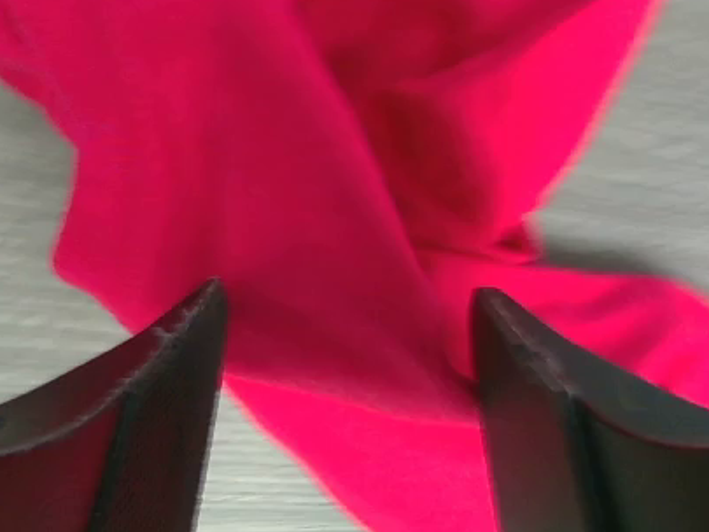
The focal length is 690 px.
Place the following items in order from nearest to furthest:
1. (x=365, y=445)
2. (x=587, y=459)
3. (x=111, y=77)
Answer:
(x=587, y=459) < (x=111, y=77) < (x=365, y=445)

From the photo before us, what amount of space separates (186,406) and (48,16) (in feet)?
0.317

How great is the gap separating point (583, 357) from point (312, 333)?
0.077 metres

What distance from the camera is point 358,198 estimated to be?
16.4 cm

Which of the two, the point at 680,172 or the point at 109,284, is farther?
the point at 680,172

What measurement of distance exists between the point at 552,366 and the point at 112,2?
125mm

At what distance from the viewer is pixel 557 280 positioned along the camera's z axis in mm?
219

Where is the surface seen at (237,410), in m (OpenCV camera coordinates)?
(-0.036, 0.044, 0.215)

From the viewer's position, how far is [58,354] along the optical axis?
0.196 meters

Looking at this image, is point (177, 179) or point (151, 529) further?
point (177, 179)

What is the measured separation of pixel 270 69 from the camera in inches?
6.39

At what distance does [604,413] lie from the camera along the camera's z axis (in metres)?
0.078

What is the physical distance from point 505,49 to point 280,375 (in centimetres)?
10.4

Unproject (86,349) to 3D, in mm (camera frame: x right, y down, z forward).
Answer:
(-76, 23, 197)

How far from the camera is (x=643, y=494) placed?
0.206 ft

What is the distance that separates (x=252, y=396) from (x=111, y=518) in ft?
0.416

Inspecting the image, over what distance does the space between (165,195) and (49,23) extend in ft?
0.152

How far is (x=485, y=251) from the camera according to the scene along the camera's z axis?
205mm

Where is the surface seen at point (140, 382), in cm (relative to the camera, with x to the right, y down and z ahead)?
(-2.8, 1.5, 9.2)

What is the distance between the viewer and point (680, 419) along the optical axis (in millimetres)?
76

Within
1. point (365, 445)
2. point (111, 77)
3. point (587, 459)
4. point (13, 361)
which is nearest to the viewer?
point (587, 459)

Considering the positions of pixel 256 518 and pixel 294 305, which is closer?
pixel 294 305

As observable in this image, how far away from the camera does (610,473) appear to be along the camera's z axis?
0.233ft
